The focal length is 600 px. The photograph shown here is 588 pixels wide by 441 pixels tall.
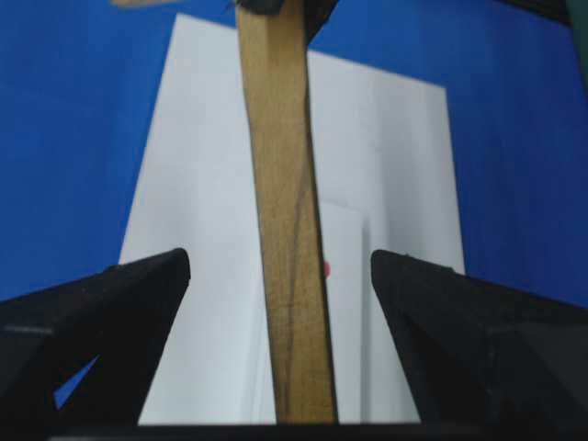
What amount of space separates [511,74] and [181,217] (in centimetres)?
30.5

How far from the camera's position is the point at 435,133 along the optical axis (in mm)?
448

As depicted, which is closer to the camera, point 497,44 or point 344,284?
point 344,284

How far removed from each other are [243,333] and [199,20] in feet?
0.868

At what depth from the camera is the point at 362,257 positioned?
381mm

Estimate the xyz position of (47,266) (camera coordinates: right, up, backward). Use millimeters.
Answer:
(-141, -22, -346)

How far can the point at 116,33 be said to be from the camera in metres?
0.451

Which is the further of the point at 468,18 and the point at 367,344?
the point at 468,18

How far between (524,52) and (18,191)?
41.8 cm

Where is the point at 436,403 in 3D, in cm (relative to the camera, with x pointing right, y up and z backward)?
(3.0, -3.5, -12.1)

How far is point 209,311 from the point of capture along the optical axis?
0.347 m

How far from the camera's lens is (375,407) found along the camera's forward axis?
332 millimetres

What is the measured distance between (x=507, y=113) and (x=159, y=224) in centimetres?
28.8

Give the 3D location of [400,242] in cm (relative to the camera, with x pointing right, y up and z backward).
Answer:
(7.2, -0.8, -39.2)

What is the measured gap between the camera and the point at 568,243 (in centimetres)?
41.5

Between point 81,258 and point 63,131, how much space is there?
0.098 metres

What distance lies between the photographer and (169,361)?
32.8cm

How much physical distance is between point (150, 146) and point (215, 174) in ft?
0.159

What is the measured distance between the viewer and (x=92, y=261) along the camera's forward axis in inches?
13.84

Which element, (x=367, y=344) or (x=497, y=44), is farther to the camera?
(x=497, y=44)

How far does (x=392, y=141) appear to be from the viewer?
1.438 feet
